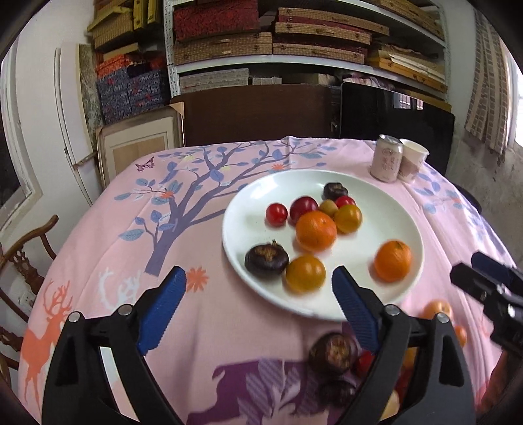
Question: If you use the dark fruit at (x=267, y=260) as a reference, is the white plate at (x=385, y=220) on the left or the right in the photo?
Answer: right

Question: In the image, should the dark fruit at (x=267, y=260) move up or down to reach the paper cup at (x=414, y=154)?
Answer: up

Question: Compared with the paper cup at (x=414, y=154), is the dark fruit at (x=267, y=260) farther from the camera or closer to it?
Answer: closer

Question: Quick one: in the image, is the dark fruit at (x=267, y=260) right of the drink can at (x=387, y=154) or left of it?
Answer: left

